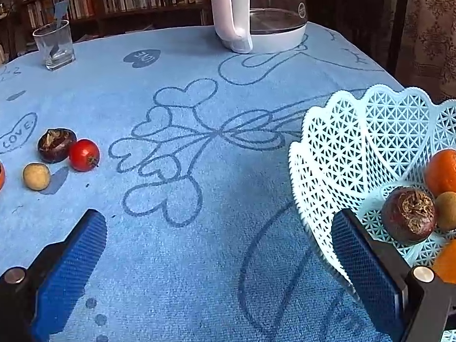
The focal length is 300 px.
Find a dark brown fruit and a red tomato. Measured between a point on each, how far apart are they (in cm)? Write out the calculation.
Dark brown fruit: pixel (408, 208), depth ≈ 15.4 cm
Red tomato: pixel (84, 153), depth ≈ 24.5 cm
Gap across the image ≈ 23.5 cm
Depth gap = 24.5 - 15.4 = 9.1 cm
Total distance = sqrt(gap across the image^2 + depth gap^2) = sqrt(23.5^2 + 9.1^2) = 25.2 cm
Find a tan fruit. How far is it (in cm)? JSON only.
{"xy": [452, 208], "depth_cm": 14.9}
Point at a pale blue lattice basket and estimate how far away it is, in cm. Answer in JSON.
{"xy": [359, 148], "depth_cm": 21.3}
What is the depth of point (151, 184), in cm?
23.3
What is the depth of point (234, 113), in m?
0.307
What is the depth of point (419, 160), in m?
0.210
